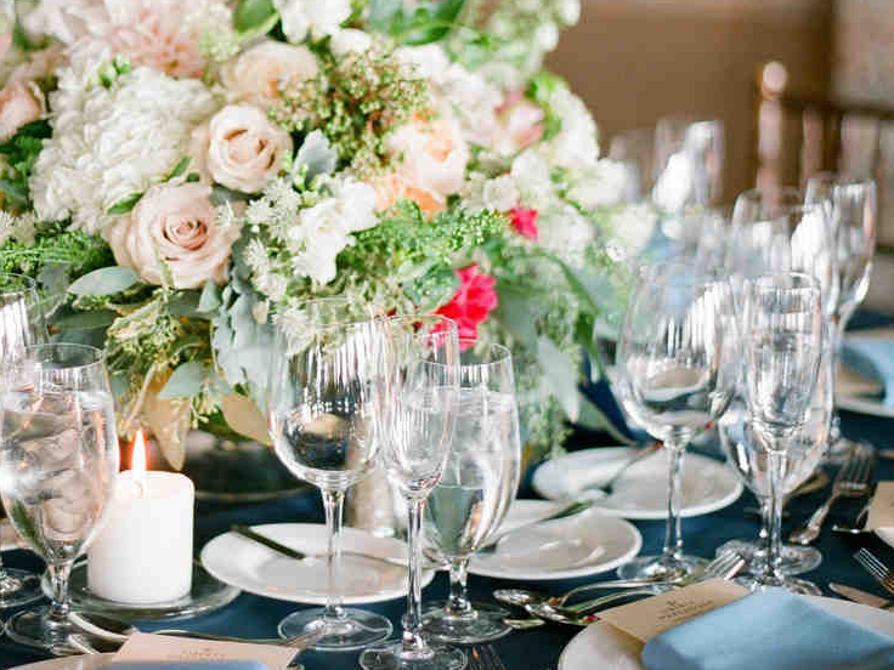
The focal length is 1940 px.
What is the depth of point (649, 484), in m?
1.898
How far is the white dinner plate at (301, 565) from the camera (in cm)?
166.8
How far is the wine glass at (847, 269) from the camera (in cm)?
224.0
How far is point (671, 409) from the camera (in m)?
1.673
